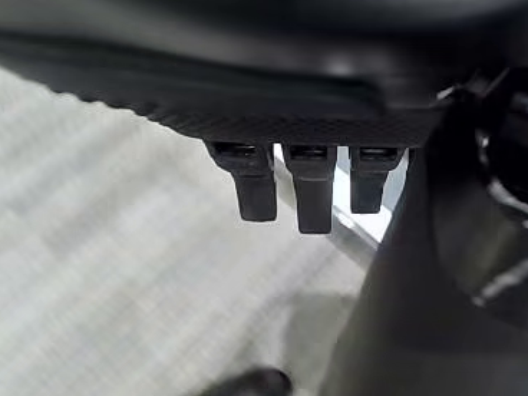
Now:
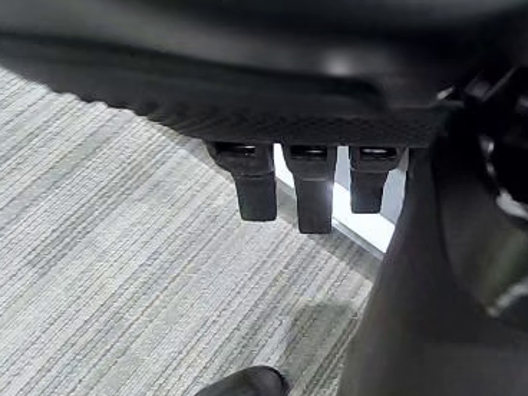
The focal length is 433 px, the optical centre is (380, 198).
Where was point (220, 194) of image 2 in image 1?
hidden
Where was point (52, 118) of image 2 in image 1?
hidden
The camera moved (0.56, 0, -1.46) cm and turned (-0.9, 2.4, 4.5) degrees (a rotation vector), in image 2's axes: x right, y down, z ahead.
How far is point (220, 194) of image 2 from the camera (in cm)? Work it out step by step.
In image 1: hidden, so can't triangulate
Estimated depth: about 65.9 cm
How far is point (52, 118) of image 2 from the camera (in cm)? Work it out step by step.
In image 1: hidden, so can't triangulate
Estimated depth: about 64.1 cm
